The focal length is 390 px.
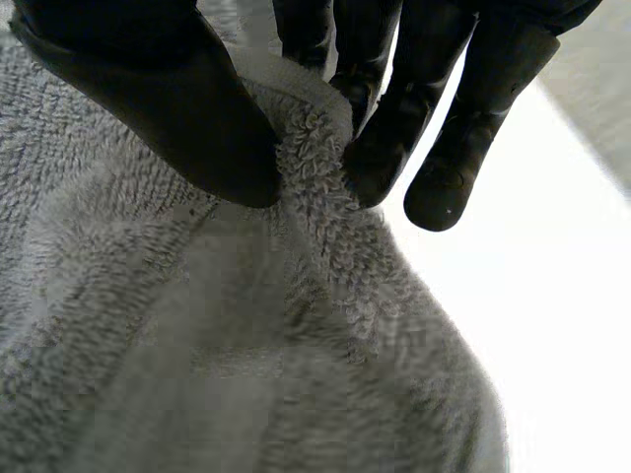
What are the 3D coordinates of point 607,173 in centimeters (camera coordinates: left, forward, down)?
(-40.3, 52.3, -8.1)

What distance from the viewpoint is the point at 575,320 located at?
0.298 metres

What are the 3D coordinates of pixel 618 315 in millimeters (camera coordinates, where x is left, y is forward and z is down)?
(-261, 327, 70)

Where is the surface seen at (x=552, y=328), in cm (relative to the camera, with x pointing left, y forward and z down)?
(-17.6, 28.1, 7.0)

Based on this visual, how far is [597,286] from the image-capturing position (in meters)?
0.341

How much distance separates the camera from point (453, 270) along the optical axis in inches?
10.72

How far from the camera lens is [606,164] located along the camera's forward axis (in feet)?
1.727

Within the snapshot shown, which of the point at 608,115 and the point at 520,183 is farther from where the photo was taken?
the point at 608,115

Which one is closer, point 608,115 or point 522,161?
point 522,161

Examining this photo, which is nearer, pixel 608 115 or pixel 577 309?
pixel 577 309

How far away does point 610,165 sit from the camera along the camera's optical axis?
0.523 metres

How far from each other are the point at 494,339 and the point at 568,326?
8.1 cm

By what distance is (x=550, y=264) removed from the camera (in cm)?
32.7

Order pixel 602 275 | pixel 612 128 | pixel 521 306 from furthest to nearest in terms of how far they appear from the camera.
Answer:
1. pixel 612 128
2. pixel 602 275
3. pixel 521 306

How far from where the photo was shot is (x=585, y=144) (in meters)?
0.546

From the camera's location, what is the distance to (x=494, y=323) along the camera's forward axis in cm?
26.2

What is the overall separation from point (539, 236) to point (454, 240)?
110mm

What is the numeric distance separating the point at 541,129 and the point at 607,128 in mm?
114

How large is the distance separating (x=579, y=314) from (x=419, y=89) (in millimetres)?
279

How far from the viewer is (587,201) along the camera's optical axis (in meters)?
0.433

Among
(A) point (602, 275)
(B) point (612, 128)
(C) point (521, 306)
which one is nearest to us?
(C) point (521, 306)

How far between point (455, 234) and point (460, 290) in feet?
0.161

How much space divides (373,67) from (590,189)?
0.444 meters
